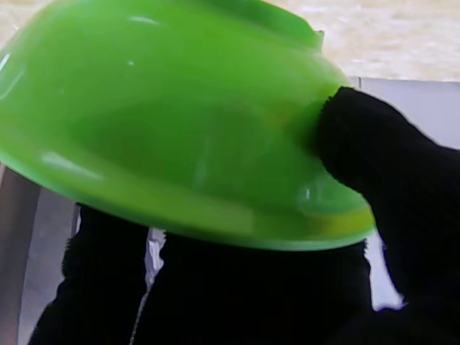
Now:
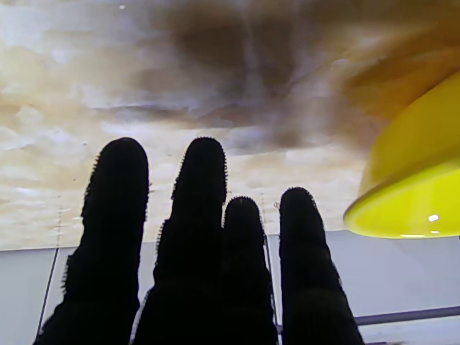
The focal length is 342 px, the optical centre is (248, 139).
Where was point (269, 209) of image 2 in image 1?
[386, 44]
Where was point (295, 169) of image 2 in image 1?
[441, 1]
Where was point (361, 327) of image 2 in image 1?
hidden
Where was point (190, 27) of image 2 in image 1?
out of view
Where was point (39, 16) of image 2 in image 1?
out of view
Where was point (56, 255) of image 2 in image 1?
hidden
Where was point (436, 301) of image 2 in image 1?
out of view
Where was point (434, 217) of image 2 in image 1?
out of view
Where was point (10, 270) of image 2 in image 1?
hidden
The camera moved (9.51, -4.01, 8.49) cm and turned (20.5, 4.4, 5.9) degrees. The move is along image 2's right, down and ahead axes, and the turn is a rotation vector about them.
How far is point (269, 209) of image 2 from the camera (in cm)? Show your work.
In image 1: (386, 44)
Lens distortion: small
With the camera's turn undone = (386, 44) rotated by (-20.5, -4.4, -5.9) degrees = (348, 158)
Shift in x = 348 - 269 = 79 px
Pixels from centre = 348 - 248 = 100 px
Depth = (focal length * move right - pixels from centre * move ahead) / shift = (342 * 9.51 - 100 * 8.49) / 79 = (3252.42 - 849) / 79 = 2403.42 / 79 = 30.4 cm
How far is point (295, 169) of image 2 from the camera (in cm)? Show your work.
In image 1: (441, 1)
Lens distortion: small
With the camera's turn undone = (441, 1) rotated by (-20.5, -4.4, -5.9) degrees = (387, 117)
Shift in x = 387 - 295 = 92 px
Pixels from centre = 387 - 248 = 139 px
Depth = (focal length * move right - pixels from centre * move ahead) / shift = (342 * 9.51 - 139 * 8.49) / 92 = (3252.42 - 1180.11) / 92 = 2072.31 / 92 = 22.5 cm
